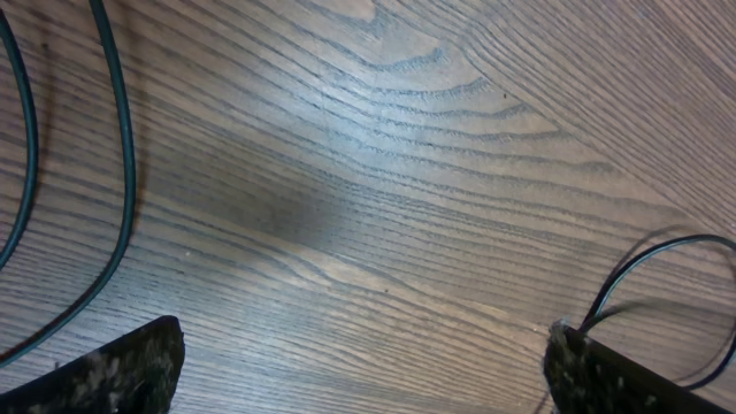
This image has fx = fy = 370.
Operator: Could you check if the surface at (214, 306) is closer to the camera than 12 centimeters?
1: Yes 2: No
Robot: 2
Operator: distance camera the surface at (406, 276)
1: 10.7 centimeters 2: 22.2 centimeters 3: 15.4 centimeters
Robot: 2
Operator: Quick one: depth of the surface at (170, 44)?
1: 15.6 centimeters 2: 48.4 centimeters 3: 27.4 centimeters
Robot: 1
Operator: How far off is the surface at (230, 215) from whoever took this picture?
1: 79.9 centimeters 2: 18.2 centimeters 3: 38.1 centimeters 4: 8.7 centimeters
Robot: 2
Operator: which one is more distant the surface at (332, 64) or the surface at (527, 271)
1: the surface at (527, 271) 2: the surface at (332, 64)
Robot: 1
